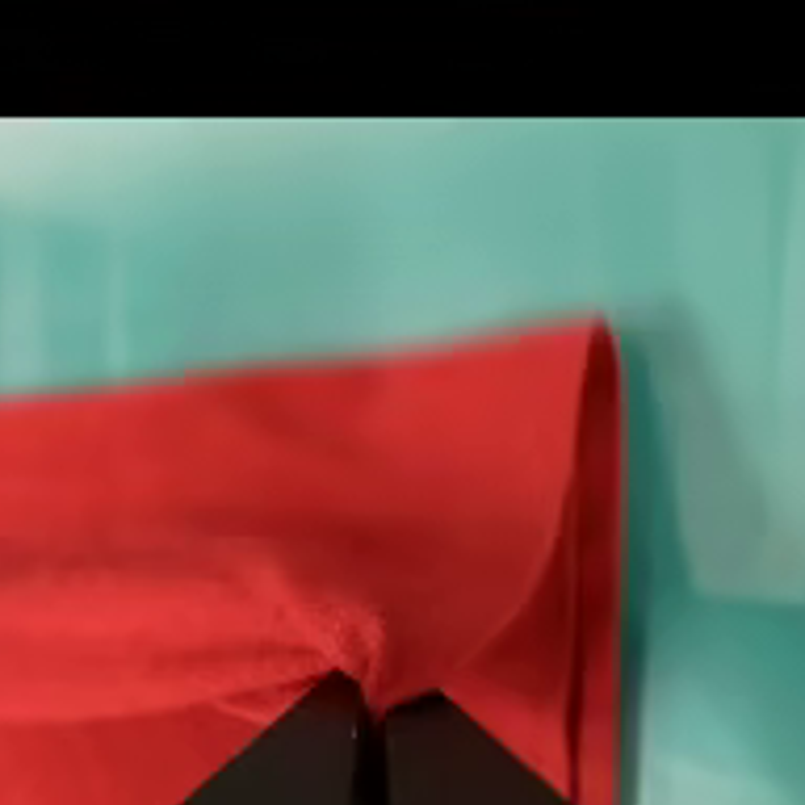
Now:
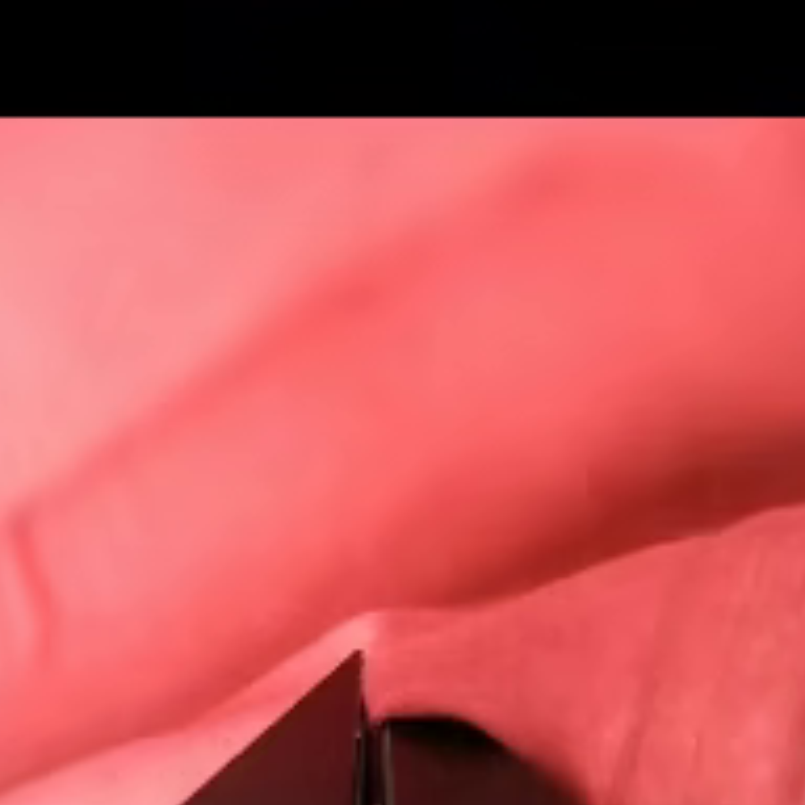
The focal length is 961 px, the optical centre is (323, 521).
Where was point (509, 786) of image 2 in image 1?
on the gripper
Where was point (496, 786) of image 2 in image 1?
on the gripper
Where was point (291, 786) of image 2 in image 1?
on the gripper
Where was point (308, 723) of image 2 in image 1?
on the gripper
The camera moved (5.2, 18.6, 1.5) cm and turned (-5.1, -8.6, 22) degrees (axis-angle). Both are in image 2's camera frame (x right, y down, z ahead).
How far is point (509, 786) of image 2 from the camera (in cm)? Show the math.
Match in image 1: it moves with the camera, so can't triangulate
Estimated depth ~ 13.3 cm
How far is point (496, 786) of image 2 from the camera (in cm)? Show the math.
Match in image 1: it moves with the camera, so can't triangulate
Estimated depth ~ 13.3 cm
